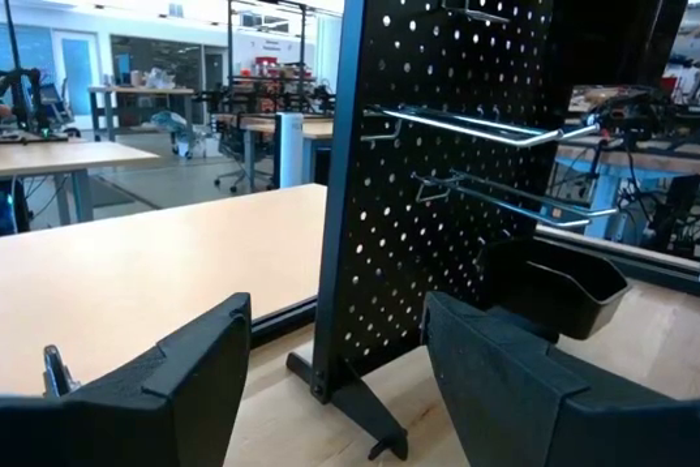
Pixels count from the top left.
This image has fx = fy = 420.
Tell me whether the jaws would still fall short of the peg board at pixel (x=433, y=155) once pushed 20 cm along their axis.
Yes

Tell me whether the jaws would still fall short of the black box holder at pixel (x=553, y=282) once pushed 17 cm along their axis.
Yes

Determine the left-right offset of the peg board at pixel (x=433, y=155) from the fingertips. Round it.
Probably 9 cm to the right.

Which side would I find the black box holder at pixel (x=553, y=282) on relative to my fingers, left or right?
Right, judging by the image.

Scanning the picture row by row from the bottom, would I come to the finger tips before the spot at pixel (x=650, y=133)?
Yes.

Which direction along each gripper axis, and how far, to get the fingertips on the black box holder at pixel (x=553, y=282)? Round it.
Move 21 cm to the right, 11 cm down and 24 cm forward.

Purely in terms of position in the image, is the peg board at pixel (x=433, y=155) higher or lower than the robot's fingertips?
The peg board at pixel (x=433, y=155) is higher in the image.

